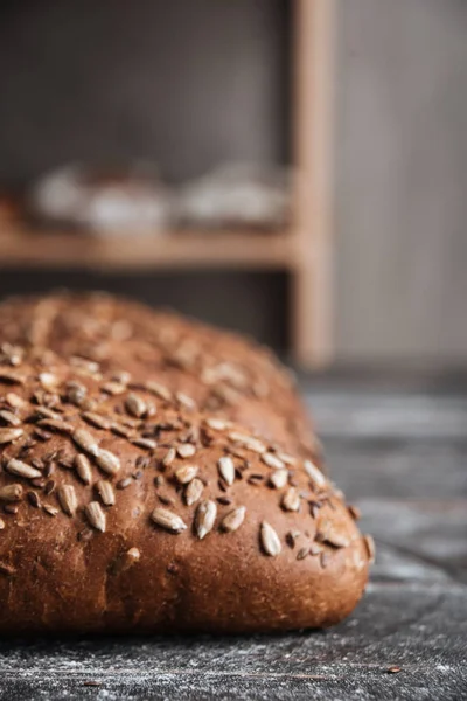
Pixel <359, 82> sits 7.0 feet from the camera.
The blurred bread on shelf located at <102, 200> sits 6.0 feet from the camera.
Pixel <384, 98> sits 7.0 feet from the camera.
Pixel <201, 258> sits 6.1 feet from the camera.
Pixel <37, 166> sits 6.9 feet from the camera.
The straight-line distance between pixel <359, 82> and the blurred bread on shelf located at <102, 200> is 1.6 feet.
